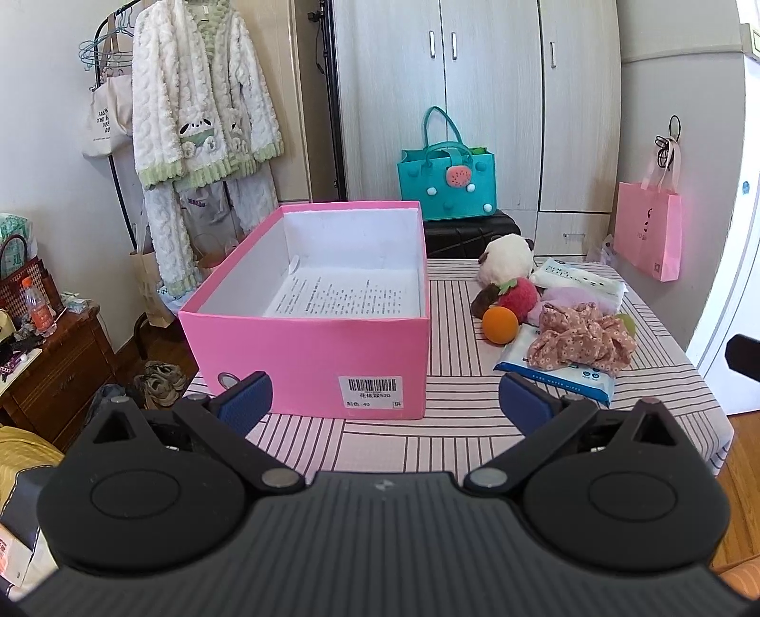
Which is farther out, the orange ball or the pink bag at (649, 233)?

It would be the pink bag.

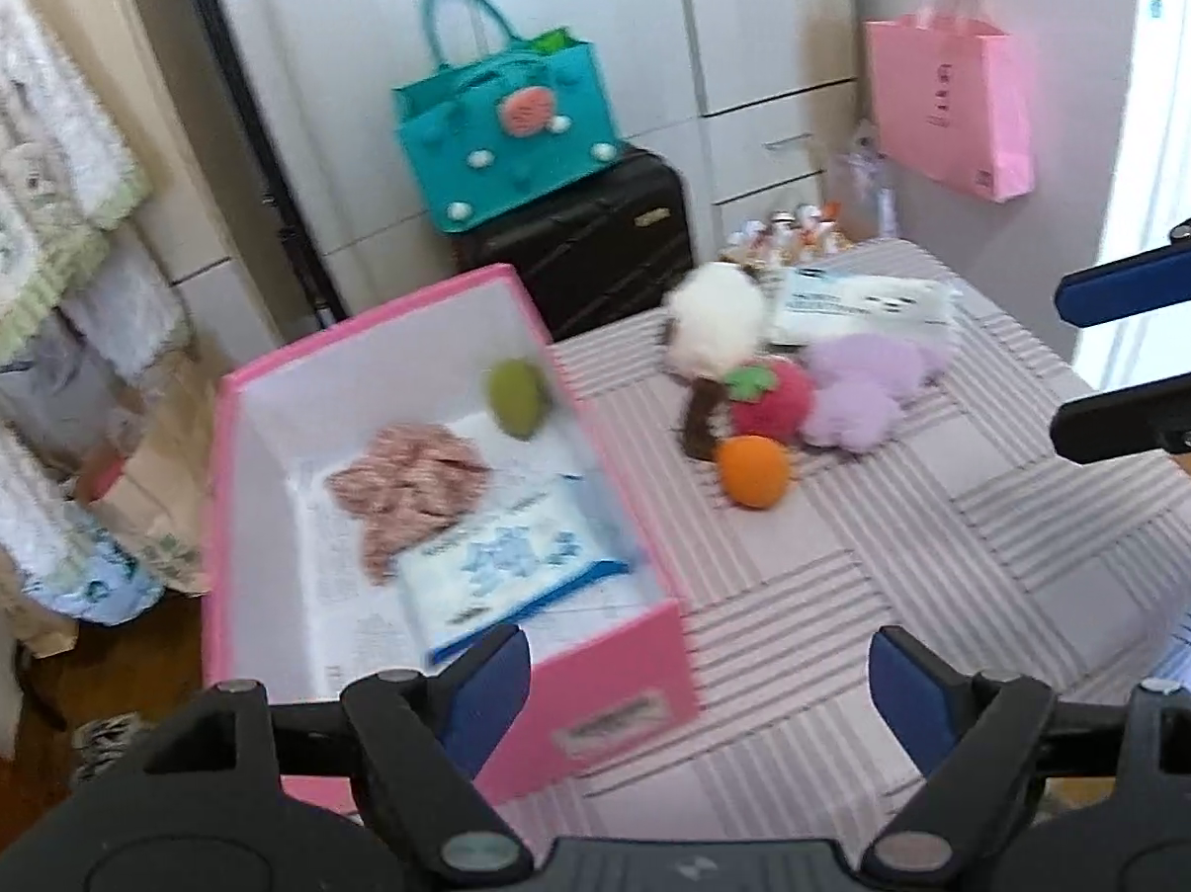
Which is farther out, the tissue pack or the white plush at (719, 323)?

It would be the white plush.

